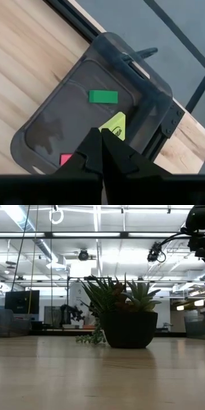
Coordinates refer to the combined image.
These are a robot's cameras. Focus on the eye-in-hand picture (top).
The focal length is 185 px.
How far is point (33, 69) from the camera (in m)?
0.289
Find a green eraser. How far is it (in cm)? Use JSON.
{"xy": [103, 97], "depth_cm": 30.7}
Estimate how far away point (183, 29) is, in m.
1.466
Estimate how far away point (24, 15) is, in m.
0.290
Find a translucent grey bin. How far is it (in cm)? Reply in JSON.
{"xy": [142, 97], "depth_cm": 31.5}
